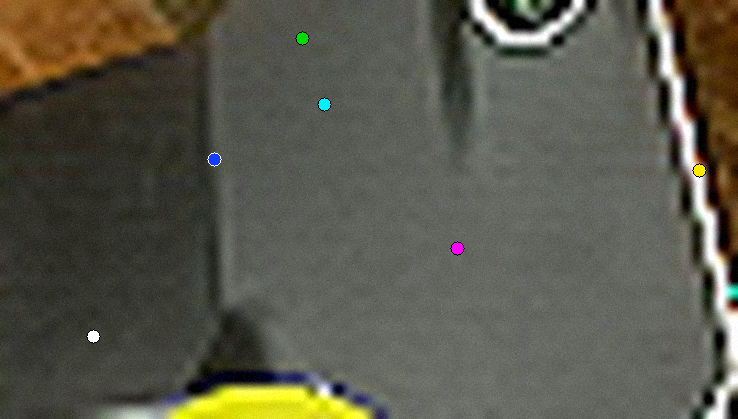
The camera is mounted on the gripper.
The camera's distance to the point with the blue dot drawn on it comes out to 53.7 cm.
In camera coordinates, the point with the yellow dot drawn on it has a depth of 44.6 cm.
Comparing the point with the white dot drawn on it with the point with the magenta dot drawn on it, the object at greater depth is the point with the white dot drawn on it.
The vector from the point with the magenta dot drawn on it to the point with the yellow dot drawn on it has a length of 11.2 cm.
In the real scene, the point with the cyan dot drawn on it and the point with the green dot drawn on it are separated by 4.1 cm, point to point.
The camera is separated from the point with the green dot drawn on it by 53.2 cm.
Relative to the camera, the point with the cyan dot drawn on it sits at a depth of 51.8 cm.
